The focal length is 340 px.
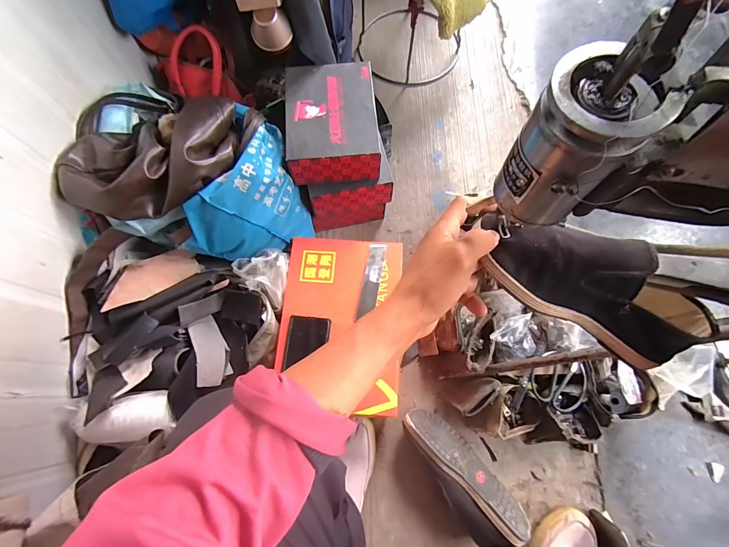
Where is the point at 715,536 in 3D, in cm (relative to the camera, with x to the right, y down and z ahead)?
(61.1, 45.8, 59.2)

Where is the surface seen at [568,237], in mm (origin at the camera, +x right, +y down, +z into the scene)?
(191, -34, 317)

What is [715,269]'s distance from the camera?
0.995ft

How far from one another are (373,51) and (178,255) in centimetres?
74.1

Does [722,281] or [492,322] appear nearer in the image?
[722,281]

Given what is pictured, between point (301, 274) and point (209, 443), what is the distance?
0.436 meters

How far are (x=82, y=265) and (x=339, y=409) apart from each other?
53.3 cm

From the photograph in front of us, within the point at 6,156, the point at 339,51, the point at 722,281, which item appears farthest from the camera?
the point at 339,51

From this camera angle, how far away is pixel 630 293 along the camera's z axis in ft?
1.035

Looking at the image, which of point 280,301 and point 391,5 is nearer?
point 280,301

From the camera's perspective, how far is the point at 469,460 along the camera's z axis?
2.003ft

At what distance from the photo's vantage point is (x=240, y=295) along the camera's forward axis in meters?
0.618

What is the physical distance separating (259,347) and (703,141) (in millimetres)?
616

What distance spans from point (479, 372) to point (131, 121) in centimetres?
76.4

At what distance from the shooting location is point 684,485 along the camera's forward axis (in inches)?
24.26

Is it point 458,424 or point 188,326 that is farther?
point 458,424

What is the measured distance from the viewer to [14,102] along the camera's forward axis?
0.460 metres

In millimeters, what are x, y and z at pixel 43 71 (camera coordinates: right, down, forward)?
(-470, -296, 498)

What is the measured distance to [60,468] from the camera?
531 mm

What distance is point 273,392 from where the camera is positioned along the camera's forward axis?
232mm

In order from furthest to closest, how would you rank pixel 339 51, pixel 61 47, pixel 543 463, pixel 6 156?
pixel 339 51, pixel 543 463, pixel 61 47, pixel 6 156

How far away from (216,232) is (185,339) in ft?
0.628

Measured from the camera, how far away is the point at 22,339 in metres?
0.480
